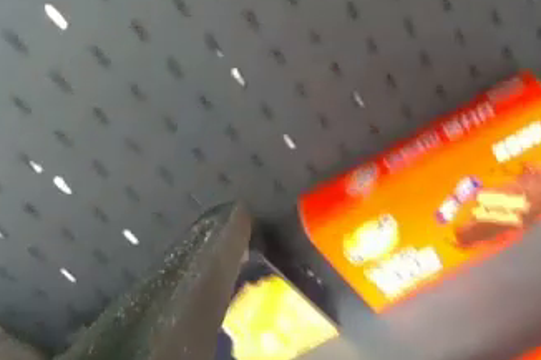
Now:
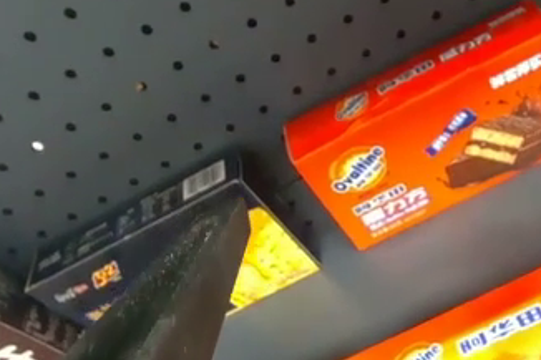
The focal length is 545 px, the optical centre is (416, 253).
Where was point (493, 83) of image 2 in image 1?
[495, 150]
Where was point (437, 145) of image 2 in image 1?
[444, 209]
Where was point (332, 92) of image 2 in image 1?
[343, 166]
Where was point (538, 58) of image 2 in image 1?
[538, 124]
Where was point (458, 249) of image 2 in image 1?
[470, 309]
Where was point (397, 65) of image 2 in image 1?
[403, 139]
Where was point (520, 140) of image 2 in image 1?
[523, 200]
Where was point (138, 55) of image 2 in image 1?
[162, 145]
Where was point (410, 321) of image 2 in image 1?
out of view
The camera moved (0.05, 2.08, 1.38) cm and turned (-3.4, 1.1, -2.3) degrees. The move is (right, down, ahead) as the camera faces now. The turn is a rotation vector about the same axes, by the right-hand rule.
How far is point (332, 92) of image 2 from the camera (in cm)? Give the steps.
Same point in image 1: (343, 166)
Lens distortion: small
Corrected for the turn = (343, 166) rotated by (3.4, -1.1, 2.3) degrees = (336, 129)
Disparity in y = 129 - 92 = 37 px
Pixels from centre = 129 - 253 = -124 px
Depth = (focal length * move down - pixels from centre * move ahead) / disparity = (545 * 2.08 - (-124) * 1.38) / 37 = (1133.6 - (-171.12)) / 37 = 1304.72 / 37 = 35.3 cm
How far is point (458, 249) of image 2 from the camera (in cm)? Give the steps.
Same point in image 1: (470, 309)
Lens distortion: small
Corrected for the turn = (470, 309) rotated by (3.4, -1.1, 2.3) degrees = (458, 278)
Disparity in y = 278 - 249 = 29 px
Pixels from centre = 278 - 253 = 25 px
Depth = (focal length * move down - pixels from centre * move ahead) / disparity = (545 * 2.08 - 25 * 1.38) / 29 = (1133.6 - 34.5) / 29 = 1099.1 / 29 = 37.9 cm
